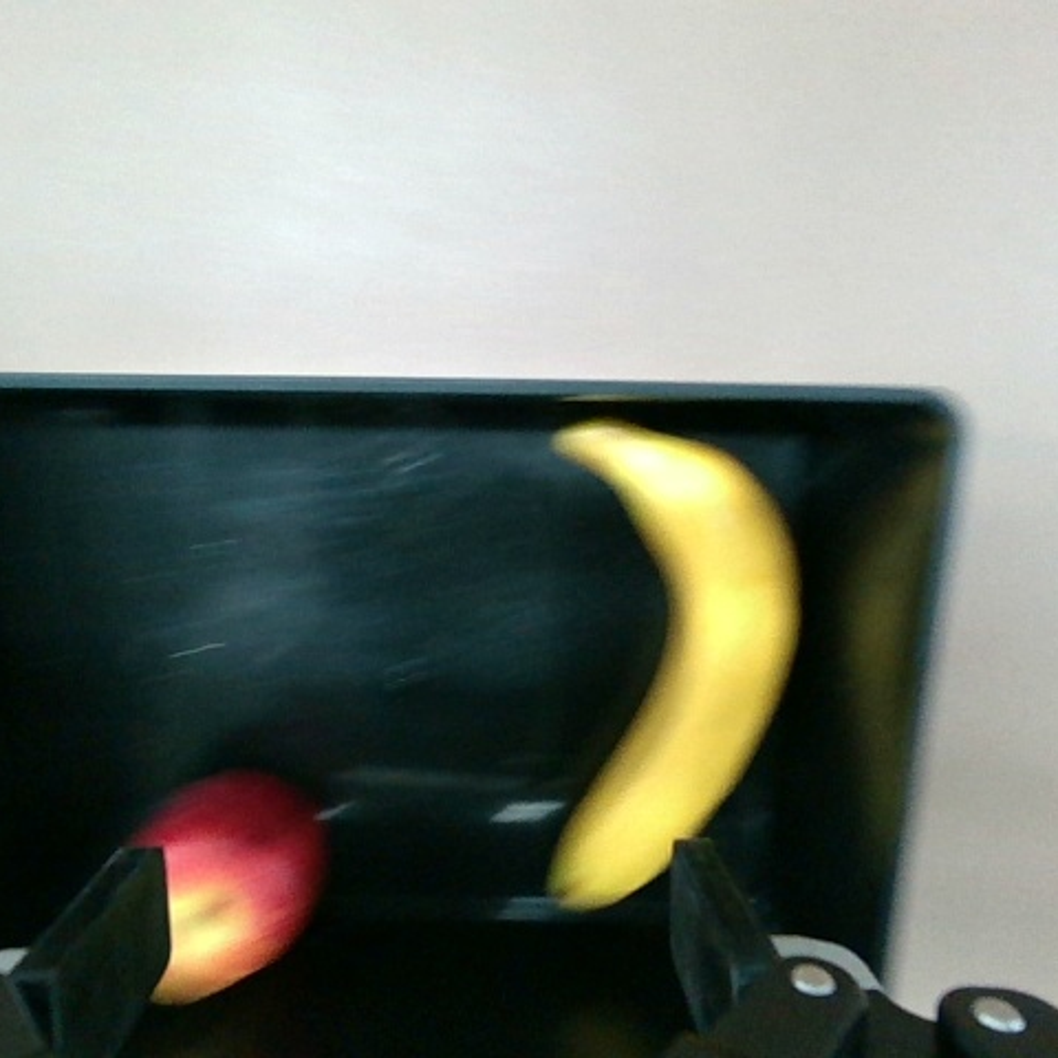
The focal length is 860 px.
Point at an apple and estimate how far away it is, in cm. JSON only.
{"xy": [230, 882], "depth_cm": 30.2}
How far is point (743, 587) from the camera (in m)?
0.300
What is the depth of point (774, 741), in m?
0.347
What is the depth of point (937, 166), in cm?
29.8
